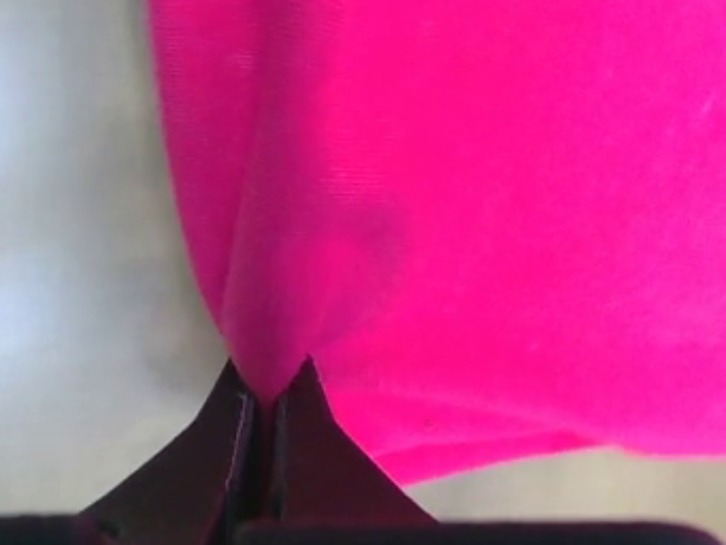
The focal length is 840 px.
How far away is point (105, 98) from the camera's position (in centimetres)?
15.3

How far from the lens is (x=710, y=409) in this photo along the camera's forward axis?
0.673 ft

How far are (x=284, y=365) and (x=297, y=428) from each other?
3.2 centimetres

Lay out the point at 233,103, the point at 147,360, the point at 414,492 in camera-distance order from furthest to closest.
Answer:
the point at 414,492 > the point at 147,360 > the point at 233,103

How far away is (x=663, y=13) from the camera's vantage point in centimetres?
16.0

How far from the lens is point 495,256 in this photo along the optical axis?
0.572 ft

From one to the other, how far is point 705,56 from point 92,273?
0.128 metres

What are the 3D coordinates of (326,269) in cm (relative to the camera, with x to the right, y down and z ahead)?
(-0.7, -0.1, 16.5)

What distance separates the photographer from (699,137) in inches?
6.78

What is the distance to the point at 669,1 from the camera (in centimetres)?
16.0

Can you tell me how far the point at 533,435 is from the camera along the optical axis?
0.647 feet

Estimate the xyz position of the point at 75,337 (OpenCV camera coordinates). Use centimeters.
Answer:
(-6.0, 1.4, 17.2)

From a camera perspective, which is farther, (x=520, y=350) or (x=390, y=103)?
(x=520, y=350)

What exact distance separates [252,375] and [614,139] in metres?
0.088

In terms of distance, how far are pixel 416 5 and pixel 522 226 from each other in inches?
1.97

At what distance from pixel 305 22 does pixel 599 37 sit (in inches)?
2.21

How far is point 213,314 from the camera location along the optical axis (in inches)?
6.84

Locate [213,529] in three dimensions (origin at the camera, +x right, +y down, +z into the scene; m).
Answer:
(-0.013, 0.023, 0.074)

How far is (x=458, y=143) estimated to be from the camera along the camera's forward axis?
163 mm

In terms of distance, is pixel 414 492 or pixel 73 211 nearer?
pixel 73 211

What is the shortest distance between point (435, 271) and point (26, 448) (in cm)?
9.7

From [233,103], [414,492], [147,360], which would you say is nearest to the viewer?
[233,103]
